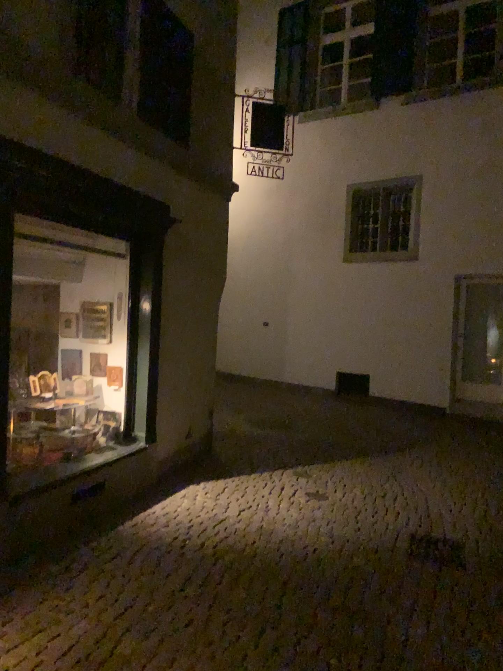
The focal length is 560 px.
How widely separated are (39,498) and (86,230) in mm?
1908

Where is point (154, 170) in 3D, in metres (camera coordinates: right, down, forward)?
(-0.82, -1.35, 4.78)

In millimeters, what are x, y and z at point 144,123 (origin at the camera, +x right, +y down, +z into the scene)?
(-874, -1684, 4594)

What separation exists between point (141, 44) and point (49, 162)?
5.91ft

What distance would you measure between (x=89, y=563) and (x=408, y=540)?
225 cm

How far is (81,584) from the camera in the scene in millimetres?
3102

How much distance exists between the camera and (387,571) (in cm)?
357

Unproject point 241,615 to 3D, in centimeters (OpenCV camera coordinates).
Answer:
(-5, 150, 292)

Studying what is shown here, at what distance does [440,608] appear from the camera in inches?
124

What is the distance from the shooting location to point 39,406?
424cm

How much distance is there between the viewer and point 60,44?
141 inches

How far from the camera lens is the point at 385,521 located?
439 centimetres

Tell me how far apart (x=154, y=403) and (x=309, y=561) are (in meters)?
2.01

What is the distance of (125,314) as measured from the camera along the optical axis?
4762 millimetres

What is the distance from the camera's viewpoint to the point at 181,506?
14.3 ft

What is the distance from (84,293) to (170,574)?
2521mm

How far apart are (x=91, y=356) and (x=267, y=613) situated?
2.71m

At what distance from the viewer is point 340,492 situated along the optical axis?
4918mm
